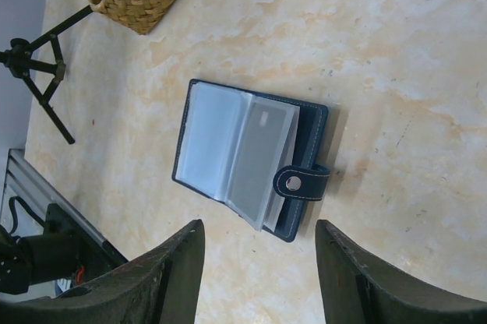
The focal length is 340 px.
> Is the card holder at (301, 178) within 0.022 metres of the gripper's line of approach? Answer yes or no.
No.
> does the tool need to go right to center on the brown woven tray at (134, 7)
Answer yes or no.
No.
> Along the approach direction, how far is the brown woven tray past the fingertips? (Unit: meters) Digits only.
0.267
> how far do I still have to push forward to be even with the card holder
(Unit: meters) Digits only.
0.065
